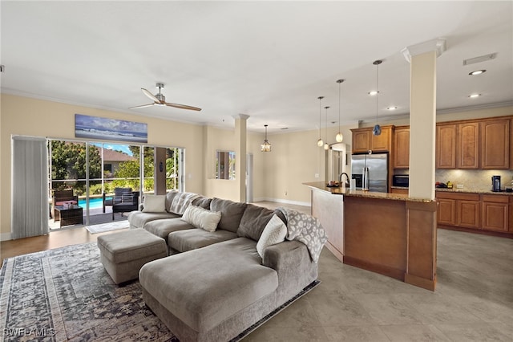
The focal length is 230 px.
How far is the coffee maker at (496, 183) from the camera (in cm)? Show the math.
Opposite edges: (496, 175), (496, 191)
Physical size ≈ 35.0 cm
Size in the image = 191 - 175 = 16 px
Depth = focal length · physical size / size in the image = 230 · 35.0 / 16 = 503.1 cm
